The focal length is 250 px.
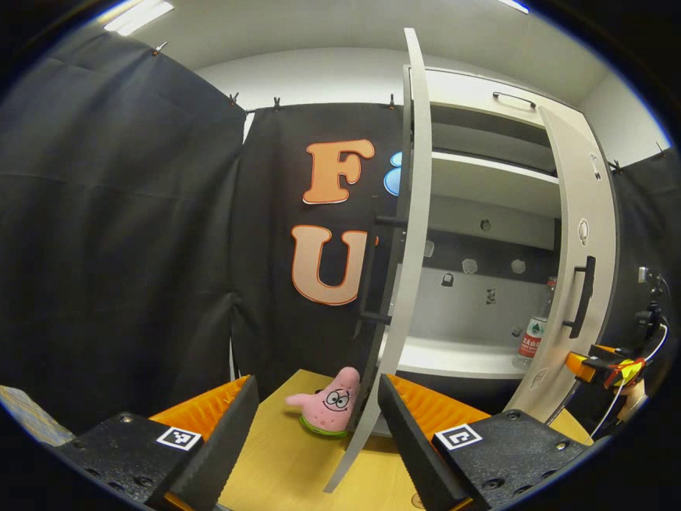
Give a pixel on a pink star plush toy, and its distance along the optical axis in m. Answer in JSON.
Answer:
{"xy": [330, 404], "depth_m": 0.473}

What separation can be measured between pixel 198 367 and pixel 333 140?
114.3 centimetres

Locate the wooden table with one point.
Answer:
[290,465]

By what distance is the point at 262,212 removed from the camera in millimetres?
945

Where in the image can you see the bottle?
[533,337]

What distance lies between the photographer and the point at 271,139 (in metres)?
0.99

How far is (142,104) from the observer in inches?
16.90

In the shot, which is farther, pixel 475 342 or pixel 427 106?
pixel 475 342

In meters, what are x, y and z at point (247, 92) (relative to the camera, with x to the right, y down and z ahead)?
(-0.495, -1.049, 1.051)

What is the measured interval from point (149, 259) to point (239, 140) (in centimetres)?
73.5

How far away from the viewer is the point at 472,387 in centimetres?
55.0

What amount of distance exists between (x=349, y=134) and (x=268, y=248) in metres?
0.63

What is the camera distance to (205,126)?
29.00 inches

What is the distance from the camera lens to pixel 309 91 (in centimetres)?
101.3

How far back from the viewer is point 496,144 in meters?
0.53

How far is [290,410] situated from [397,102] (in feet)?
4.55

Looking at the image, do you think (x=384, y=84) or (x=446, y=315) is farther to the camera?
(x=384, y=84)

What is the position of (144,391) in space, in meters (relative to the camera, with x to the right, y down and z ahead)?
(-0.597, 0.481, 0.478)

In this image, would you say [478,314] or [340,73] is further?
[340,73]

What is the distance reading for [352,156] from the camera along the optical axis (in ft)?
2.96
